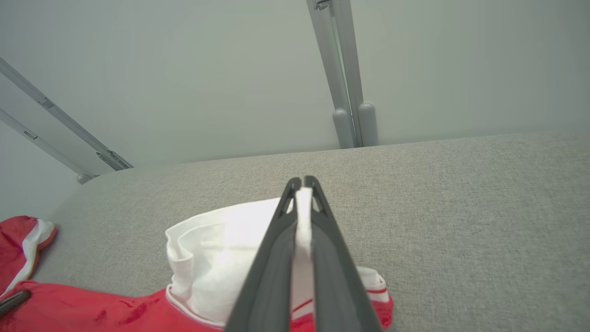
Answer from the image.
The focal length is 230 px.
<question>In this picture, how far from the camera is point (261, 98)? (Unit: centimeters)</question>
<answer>Somewhere near 60.5 cm.</answer>
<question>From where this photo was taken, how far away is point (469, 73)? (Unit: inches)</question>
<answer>About 18.0 in.</answer>
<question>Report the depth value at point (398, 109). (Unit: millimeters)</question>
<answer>Maybe 557 mm.</answer>
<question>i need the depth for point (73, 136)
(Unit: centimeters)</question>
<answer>Point (73, 136) sits about 86.9 cm away.</answer>
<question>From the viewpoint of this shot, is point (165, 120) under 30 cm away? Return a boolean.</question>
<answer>False</answer>
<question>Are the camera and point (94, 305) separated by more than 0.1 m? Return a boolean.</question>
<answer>True</answer>
